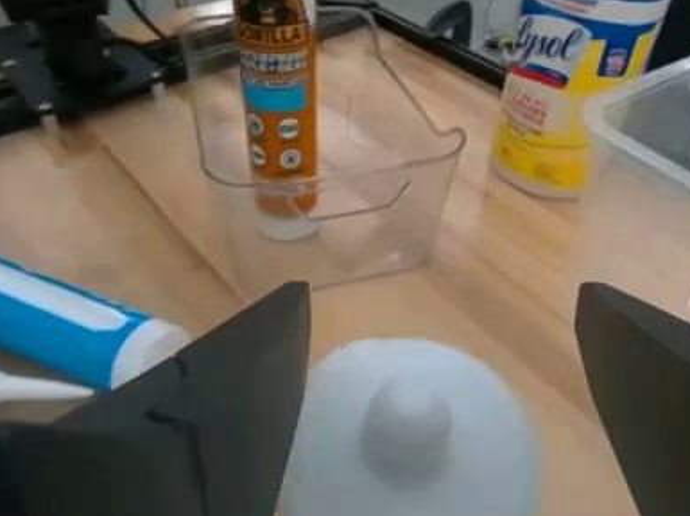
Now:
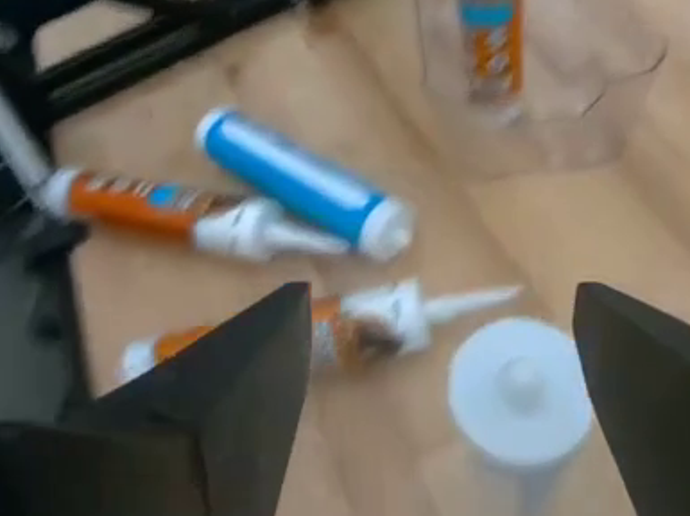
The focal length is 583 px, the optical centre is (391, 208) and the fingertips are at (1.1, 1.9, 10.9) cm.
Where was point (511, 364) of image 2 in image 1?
[390, 385]
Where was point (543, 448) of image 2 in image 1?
out of view
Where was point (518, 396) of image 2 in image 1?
[406, 452]
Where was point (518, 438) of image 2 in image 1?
out of view
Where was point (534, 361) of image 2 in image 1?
[430, 376]
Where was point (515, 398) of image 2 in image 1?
[399, 457]
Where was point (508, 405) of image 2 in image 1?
[383, 478]
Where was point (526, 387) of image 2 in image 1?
[421, 426]
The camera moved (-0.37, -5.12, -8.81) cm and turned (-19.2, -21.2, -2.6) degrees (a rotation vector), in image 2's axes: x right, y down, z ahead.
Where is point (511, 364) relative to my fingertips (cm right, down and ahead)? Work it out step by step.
Match in image 1: (390, 385)
Lens distortion: small
Corrected for the turn = (390, 385) rotated by (19.2, 21.2, 2.6) degrees = (609, 192)
Parallax in y = 192 - 364 = -172 px
Pixels from centre = 192 - 208 = -16 px
Depth = (focal length * move down - pixels from centre * move ahead) / parallax = (583 * (-5.12) - (-16) * (-8.81)) / (-172) = (-2984.96 - 140.96) / (-172) = -3125.92 / (-172) = 18.2 cm
Right of the camera = (x - centre x) * depth / focal length = (511 - 391) * 18.2 / 583 = 3.7 cm
Down from the camera = (y - centre y) * depth / focal length = (364 - 208) * 18.2 / 583 = 4.9 cm
From the fingertips = (right, down, depth) - fingertips = (3.7, 4.9, 18.2) - (1.1, 1.9, 10.9) = (2.6, 3.0, 7.3) cm
Between the fingers? no
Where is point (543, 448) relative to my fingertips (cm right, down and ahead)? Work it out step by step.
Match in image 1: out of view, so can't triangulate
Depth: about 17.6 cm
Right of the camera = (x - centre x) * depth / focal length = (543 - 391) * 17.6 / 583 = 4.6 cm
Down from the camera = (y - centre y) * depth / focal length = (448 - 208) * 17.6 / 583 = 7.2 cm
From the fingertips = (right, down, depth) - fingertips = (4.6, 7.2, 17.6) - (1.1, 1.9, 10.9) = (3.5, 5.3, 6.7) cm
Between the fingers? no
